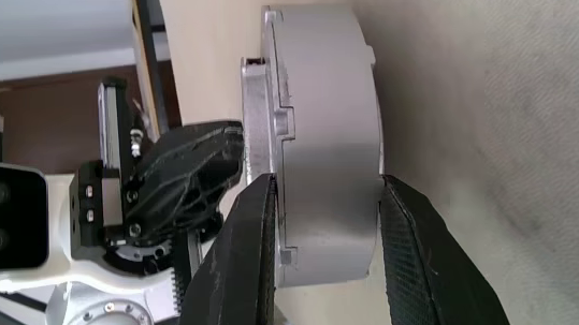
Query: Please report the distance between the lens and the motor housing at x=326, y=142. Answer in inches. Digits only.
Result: 3.6
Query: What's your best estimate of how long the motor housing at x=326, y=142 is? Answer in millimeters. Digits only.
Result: 71
